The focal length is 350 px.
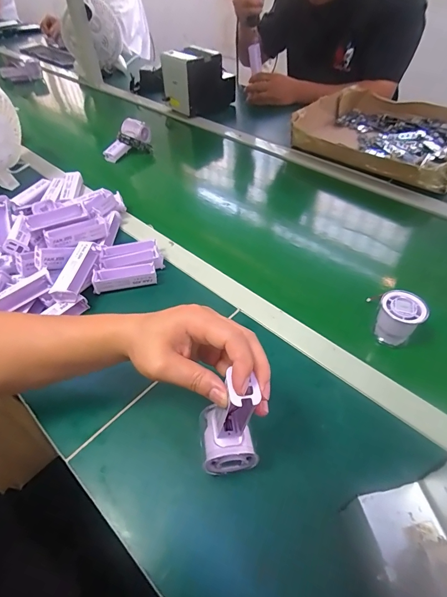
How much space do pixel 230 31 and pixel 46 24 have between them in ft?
3.998

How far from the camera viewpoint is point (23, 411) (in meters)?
0.498

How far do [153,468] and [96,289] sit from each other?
11.38 inches

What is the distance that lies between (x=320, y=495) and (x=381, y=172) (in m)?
0.664

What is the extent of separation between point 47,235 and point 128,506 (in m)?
0.420

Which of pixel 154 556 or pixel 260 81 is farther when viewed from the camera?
pixel 260 81

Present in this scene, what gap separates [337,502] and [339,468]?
33 millimetres

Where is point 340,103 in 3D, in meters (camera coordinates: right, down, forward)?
(0.328, -0.546, 0.973)

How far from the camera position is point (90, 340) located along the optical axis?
13.41 inches

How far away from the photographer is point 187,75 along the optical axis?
0.961 meters

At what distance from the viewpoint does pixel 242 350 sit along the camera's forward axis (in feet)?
0.917

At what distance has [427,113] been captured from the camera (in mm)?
876

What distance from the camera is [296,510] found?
14.27 inches

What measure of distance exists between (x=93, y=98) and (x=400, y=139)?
3.841 feet

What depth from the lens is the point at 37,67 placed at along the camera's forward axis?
1379mm

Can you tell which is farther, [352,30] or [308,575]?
[352,30]

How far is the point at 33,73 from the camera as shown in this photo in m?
1.374

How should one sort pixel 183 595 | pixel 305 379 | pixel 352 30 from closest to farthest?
pixel 183 595, pixel 305 379, pixel 352 30

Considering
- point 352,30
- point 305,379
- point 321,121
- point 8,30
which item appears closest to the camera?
point 305,379

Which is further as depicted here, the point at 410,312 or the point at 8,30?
the point at 8,30

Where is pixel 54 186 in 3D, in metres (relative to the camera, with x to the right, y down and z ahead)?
(-0.367, -0.241, 0.742)

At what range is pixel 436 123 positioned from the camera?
33.50 inches

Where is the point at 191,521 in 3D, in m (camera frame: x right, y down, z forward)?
(-0.033, 0.231, 0.359)
